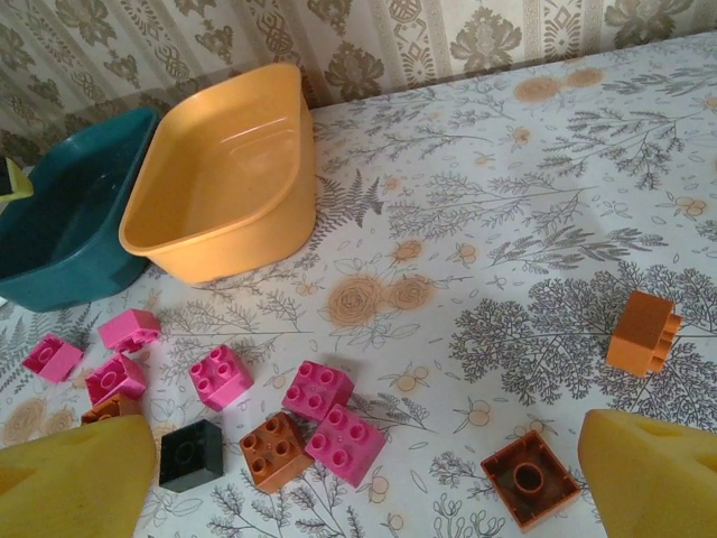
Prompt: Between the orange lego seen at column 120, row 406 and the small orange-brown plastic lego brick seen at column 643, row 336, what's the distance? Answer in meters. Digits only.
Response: 0.324

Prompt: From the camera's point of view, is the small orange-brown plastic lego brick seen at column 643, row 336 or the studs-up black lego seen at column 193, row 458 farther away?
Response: studs-up black lego

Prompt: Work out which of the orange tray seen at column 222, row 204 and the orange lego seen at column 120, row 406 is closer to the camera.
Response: orange lego

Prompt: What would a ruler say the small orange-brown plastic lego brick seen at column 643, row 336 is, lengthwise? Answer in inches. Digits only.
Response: 1.6

